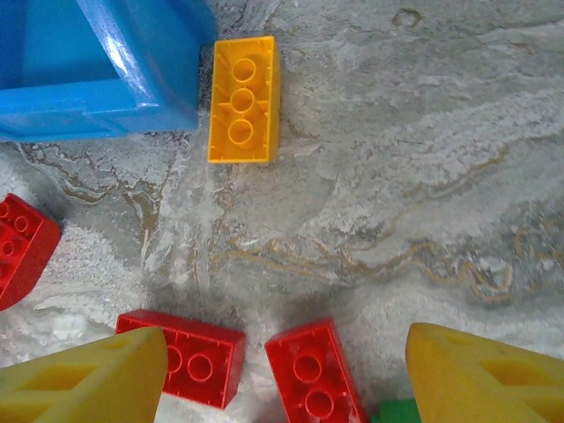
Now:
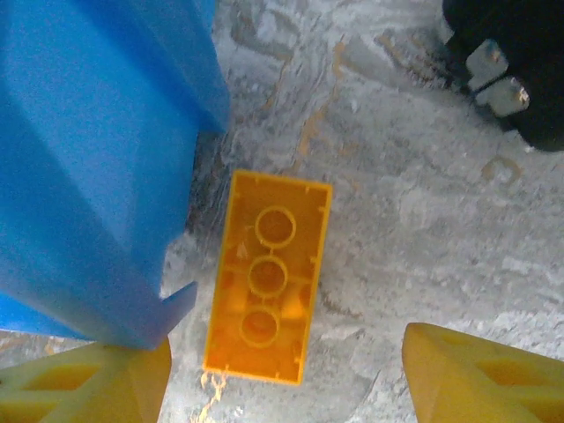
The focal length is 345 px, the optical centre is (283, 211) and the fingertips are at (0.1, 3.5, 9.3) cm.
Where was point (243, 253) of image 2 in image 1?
[227, 90]
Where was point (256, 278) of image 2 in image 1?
[235, 104]
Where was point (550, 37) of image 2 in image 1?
out of view
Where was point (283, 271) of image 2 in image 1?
[251, 96]
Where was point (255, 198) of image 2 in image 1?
[229, 56]
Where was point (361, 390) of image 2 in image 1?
[327, 188]
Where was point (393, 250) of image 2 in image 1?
[336, 88]
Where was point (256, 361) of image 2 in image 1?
[241, 153]
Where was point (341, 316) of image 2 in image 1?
[306, 139]
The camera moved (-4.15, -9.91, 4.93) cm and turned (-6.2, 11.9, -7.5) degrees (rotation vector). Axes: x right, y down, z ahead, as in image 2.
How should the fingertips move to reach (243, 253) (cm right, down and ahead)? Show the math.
In image 1: (227, 90)
Lens distortion: small
With the camera's turn undone = (227, 90) rotated by (6.2, -11.9, 7.5) degrees = (166, 26)
Parallax in y = 26 - 253 = -227 px
Pixels from centre = 26 - 211 = -185 px
Depth = (focal length · move down - pixels from centre · move ahead) / parallax = (345 · (-9.91) - (-185) · 4.93) / (-227) = (-3418.95 - (-912.05)) / (-227) = -2506.9 / (-227) = 11.0 cm
Right of the camera = (x - centre x) · depth / focal length = (243 - 283) · 11.0 / 345 = -1.3 cm
Down from the camera = (y - centre y) · depth / focal length = (253 - 211) · 11.0 / 345 = 1.3 cm
From the fingertips = (right, down, depth) - fingertips = (-1.3, 1.3, 11.0) - (0.1, 3.5, 9.3) = (-1.4, -2.2, 1.7) cm
Between the fingers? no
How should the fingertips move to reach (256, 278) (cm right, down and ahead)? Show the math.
In image 1: (235, 104)
Lens distortion: small
With the camera's turn undone = (235, 104) rotated by (6.2, -11.9, 7.5) degrees = (174, 44)
Parallax in y = 44 - 278 = -234 px
Pixels from centre = 44 - 211 = -167 px
Depth = (focal length · move down - pixels from centre · move ahead) / parallax = (345 · (-9.91) - (-167) · 4.93) / (-234) = (-3418.95 - (-823.31)) / (-234) = -2595.64 / (-234) = 11.1 cm
Right of the camera = (x - centre x) · depth / focal length = (256 - 283) · 11.1 / 345 = -0.9 cm
Down from the camera = (y - centre y) · depth / focal length = (278 - 211) · 11.1 / 345 = 2.2 cm
From the fingertips = (right, down, depth) - fingertips = (-0.9, 2.2, 11.1) - (0.1, 3.5, 9.3) = (-1.0, -1.3, 1.8) cm
Between the fingers? no
